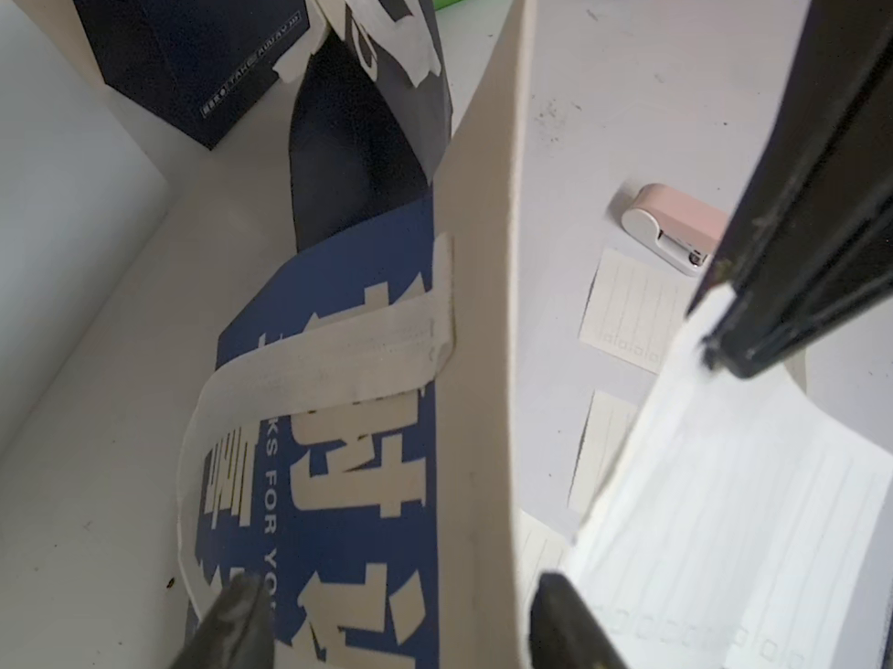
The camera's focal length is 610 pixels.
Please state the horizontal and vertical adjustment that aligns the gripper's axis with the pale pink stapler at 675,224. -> It's 17.8 cm right and 7.3 cm down.
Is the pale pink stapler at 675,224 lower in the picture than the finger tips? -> No.
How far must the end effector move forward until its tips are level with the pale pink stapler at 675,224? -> Around 30.3 cm to go.
